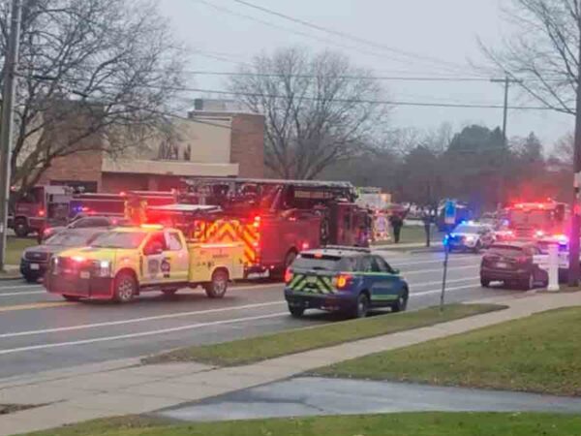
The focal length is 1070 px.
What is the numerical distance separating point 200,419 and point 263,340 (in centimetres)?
716

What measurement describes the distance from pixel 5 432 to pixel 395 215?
58747 mm

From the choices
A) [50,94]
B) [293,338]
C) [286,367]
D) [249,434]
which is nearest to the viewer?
[249,434]

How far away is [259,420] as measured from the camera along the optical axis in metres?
10.7

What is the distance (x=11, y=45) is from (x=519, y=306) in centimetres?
1670

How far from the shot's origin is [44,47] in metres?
41.9

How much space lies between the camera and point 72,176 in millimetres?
77084

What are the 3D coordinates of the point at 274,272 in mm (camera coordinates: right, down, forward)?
(-528, 1808, 35403)

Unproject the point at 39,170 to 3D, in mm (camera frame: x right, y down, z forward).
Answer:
(-13192, -2516, 56110)

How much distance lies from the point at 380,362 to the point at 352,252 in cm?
953

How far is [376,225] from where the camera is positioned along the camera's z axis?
50.2m

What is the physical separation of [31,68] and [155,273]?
15522mm

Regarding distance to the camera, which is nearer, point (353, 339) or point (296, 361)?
point (296, 361)

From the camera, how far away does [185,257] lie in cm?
2733

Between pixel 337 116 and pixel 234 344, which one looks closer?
pixel 234 344

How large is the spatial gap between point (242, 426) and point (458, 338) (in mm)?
9257

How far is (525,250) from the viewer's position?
35.5 m

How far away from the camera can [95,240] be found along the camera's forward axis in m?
26.8

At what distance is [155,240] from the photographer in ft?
87.2

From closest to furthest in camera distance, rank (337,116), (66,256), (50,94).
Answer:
1. (66,256)
2. (50,94)
3. (337,116)

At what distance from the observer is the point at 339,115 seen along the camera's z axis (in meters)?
75.4

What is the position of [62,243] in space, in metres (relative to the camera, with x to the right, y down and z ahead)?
(-6.59, 0.74, 30.90)

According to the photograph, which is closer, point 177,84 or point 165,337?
point 165,337
